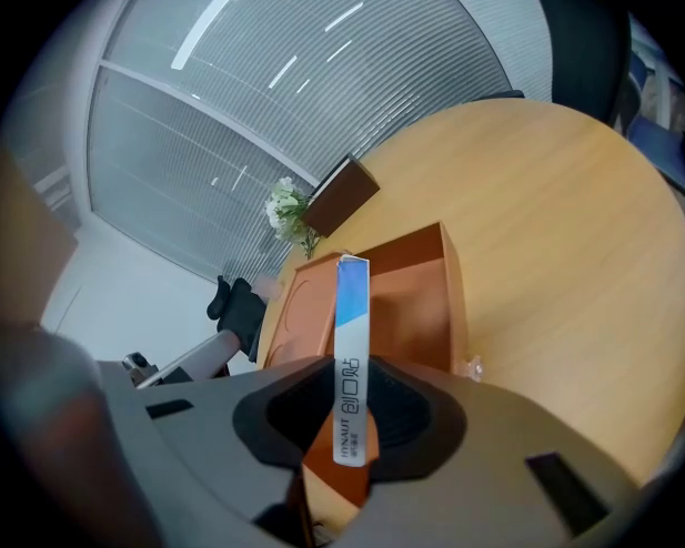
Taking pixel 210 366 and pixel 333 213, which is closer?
pixel 210 366

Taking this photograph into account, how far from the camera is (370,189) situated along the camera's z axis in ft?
1.195

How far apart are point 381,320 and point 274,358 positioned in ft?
0.540

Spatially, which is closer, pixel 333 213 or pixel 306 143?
pixel 333 213

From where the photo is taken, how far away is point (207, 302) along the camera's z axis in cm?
110.1

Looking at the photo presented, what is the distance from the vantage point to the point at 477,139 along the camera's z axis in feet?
0.631

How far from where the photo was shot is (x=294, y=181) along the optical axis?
713 millimetres

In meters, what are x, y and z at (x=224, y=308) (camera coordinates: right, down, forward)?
(-0.833, 0.246, 1.049)

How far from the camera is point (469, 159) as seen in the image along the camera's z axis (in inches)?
7.70

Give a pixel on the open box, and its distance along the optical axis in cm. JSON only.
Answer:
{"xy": [410, 305], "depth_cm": 17.4}

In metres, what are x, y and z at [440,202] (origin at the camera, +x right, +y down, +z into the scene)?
(0.141, -0.104, 0.211)

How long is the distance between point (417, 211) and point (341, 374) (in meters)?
0.245

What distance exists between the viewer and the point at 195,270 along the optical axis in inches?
41.20

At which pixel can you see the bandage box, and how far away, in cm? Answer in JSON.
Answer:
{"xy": [351, 355], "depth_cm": 10.1}

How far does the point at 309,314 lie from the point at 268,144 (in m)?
0.745

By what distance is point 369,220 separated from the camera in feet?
1.115

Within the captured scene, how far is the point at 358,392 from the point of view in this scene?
0.317 feet

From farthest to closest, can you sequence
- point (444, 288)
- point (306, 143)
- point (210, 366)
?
point (306, 143) > point (444, 288) > point (210, 366)

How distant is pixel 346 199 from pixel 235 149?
64.1 centimetres
